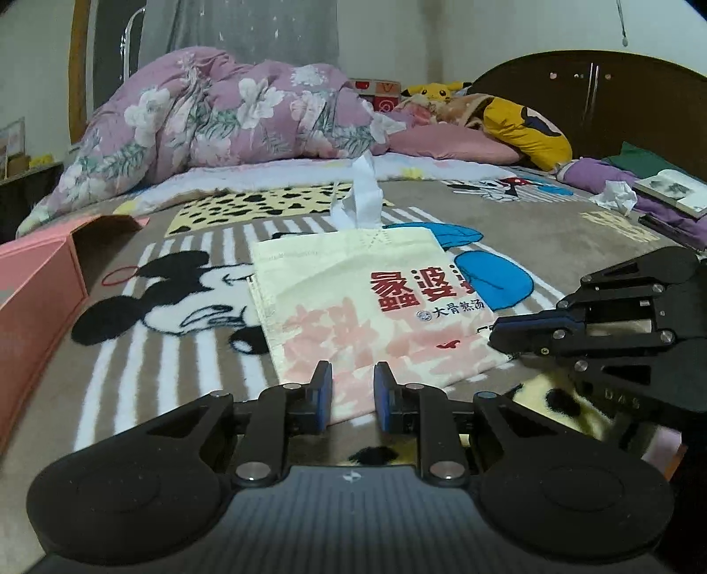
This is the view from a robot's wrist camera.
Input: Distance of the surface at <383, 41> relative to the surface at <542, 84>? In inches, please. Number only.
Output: 42.4
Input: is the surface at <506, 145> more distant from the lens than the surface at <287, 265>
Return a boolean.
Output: true
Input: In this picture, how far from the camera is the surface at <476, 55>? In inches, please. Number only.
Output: 56.8
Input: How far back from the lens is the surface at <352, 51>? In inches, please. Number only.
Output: 62.8
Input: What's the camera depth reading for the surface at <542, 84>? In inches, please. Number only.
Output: 41.3
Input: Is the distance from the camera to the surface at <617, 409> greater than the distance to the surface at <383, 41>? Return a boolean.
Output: false
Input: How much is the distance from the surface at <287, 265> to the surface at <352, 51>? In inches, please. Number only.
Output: 78.4
